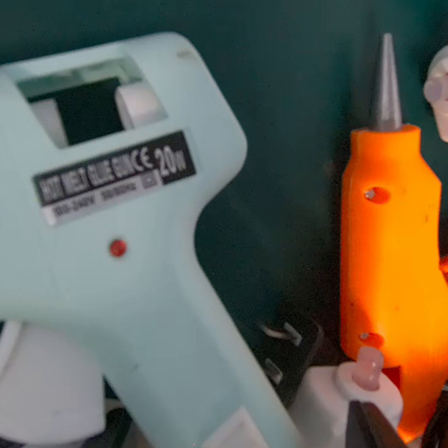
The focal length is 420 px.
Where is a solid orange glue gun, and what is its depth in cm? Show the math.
Pixel: (418, 308)
Edge pixels: (383, 41), (433, 411)
Span in pixels = √((433 - 383)² + (411 - 41)²) = 373 px
True span ≈ 11.0 cm
Depth = focal length · true span / span in pixels = 420 · 11.0 / 373 = 12.4 cm
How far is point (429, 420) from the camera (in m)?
0.134
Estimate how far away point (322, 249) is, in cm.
13.6
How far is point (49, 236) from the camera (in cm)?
6.9
